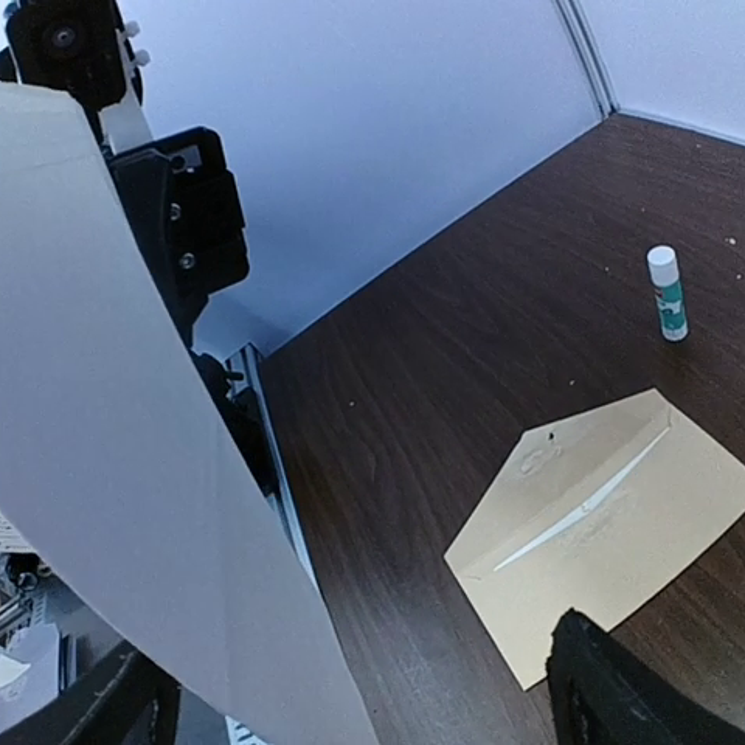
Which side of centre would the envelope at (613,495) appear on in a copy of this photo wrongly mirrored left-to-right once, right or left?

left

Want the envelope closer to the image centre? Push it from which side, left or right?

right

